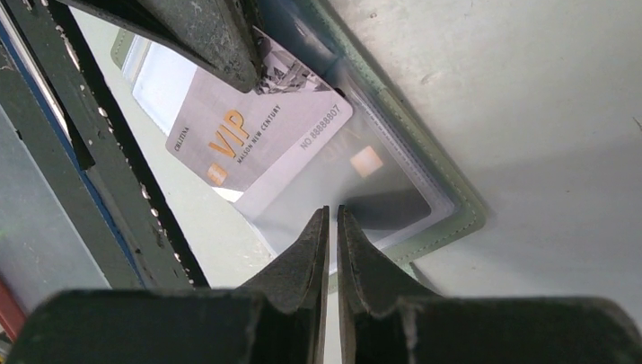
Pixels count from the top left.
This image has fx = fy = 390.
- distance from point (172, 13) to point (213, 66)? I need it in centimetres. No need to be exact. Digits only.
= 2
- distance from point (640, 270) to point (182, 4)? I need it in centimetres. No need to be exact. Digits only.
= 16
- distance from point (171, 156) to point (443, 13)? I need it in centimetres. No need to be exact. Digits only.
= 16
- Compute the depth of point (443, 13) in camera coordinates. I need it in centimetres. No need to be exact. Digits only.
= 11
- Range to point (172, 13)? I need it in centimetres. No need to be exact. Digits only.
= 12
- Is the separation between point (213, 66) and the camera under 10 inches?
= Yes
